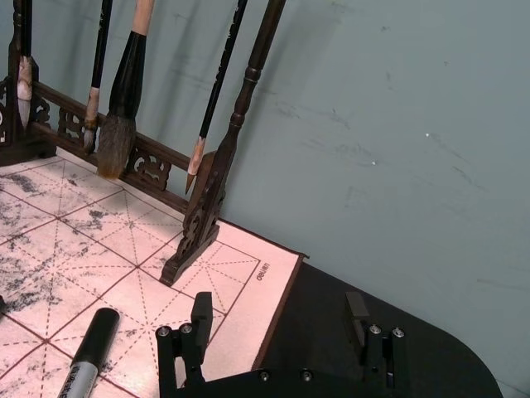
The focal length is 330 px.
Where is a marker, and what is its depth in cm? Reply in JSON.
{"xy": [91, 356], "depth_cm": 21.7}
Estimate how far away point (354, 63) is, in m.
0.35
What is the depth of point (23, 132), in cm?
37.8
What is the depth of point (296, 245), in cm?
44.3
